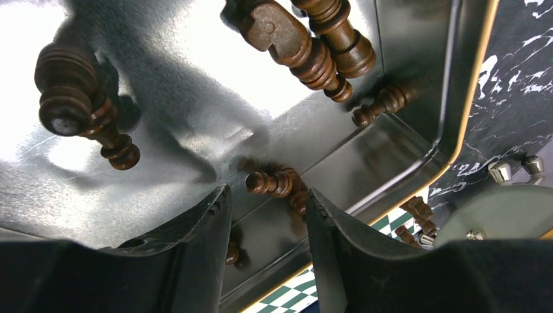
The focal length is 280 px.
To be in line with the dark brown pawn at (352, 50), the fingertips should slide 35 millimetres to the right.
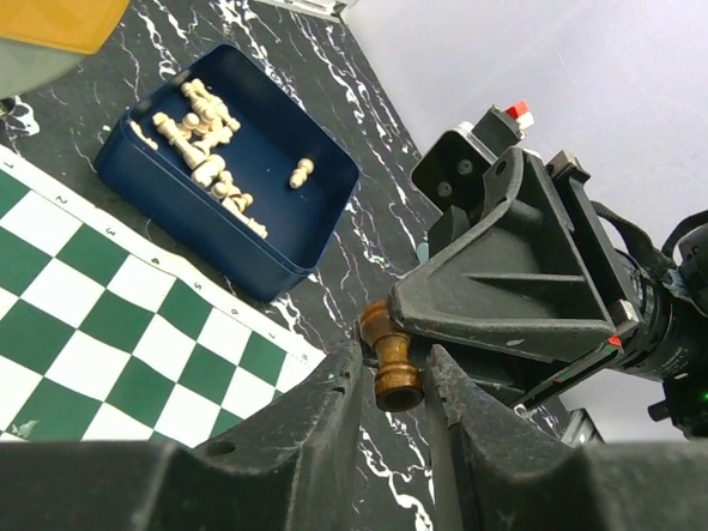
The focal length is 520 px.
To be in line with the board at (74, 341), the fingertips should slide 205 millimetres to the left.
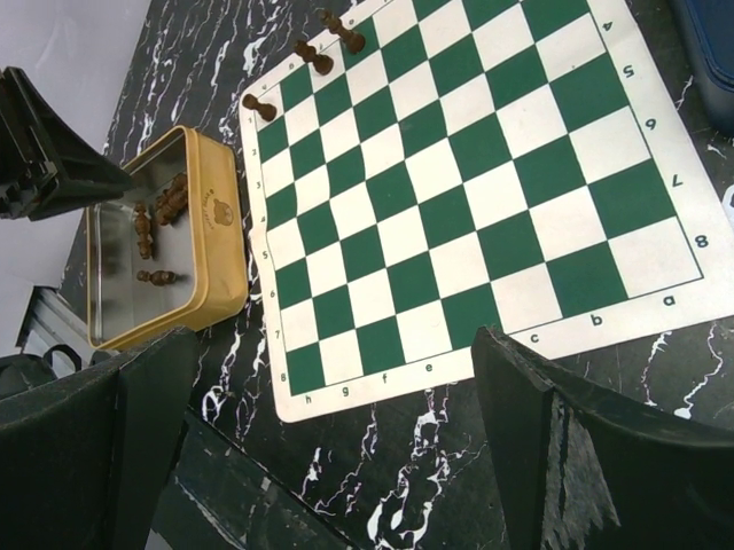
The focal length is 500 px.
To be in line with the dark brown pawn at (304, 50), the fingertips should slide 33 millimetres to the left.
